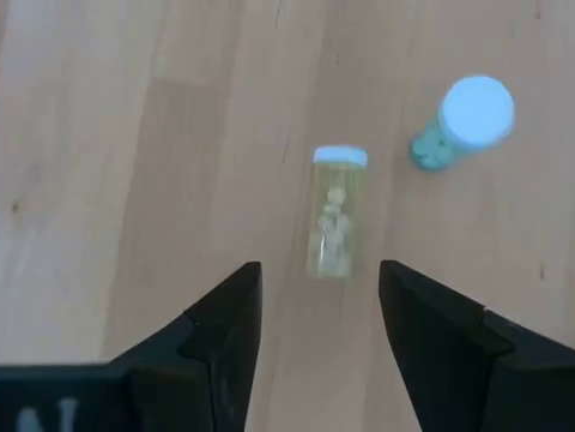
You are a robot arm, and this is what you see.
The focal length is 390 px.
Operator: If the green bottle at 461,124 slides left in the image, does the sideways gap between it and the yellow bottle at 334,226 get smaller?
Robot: Yes
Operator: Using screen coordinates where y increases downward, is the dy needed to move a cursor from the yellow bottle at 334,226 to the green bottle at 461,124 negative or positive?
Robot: Negative
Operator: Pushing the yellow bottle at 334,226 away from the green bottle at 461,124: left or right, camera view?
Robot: Left
